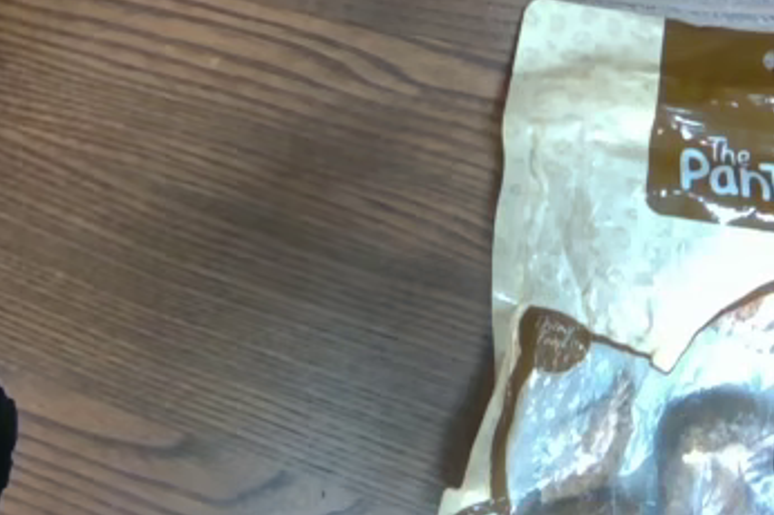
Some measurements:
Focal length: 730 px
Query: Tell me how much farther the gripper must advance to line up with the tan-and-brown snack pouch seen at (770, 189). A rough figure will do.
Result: 0.11 m
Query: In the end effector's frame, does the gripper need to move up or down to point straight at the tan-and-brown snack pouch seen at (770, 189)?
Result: down
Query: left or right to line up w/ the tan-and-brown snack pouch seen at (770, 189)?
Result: right
